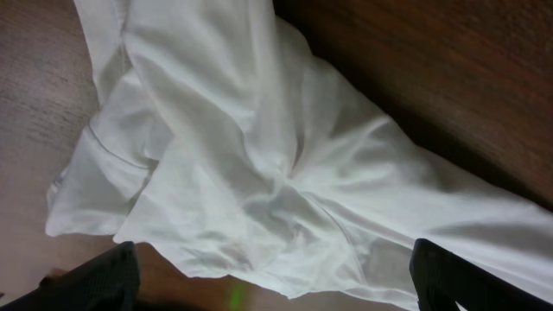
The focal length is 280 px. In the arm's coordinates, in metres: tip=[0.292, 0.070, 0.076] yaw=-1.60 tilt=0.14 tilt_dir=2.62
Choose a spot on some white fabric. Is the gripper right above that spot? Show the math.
White fabric: pixel (243, 167)
Going straight down, the gripper lands at: (285, 152)
Gap right in the picture ≈ -0.025 m
Gap up in the picture ≈ -0.013 m
Picture right, in the arm's axes = (cos(yaw), sin(yaw)) = (cos(-1.60), sin(-1.60)) = (-0.029, -1.000)
Picture up, in the arm's axes = (-sin(yaw), cos(yaw)) = (1.000, -0.029)
Move = gap right × picture right + gap up × picture up = -0.025 × (-0.029, -1.000) + (-0.013) × (1.000, -0.029) = (-0.012, 0.025) m
Target = tip + move = (0.292, 0.070) + (-0.012, 0.025) = (0.280, 0.095) m
Length of the move = √((-0.012)² + 0.025²) = 0.028 m
Lined up (within 0.02 m)? 0.028 ≥ 0.02, so no
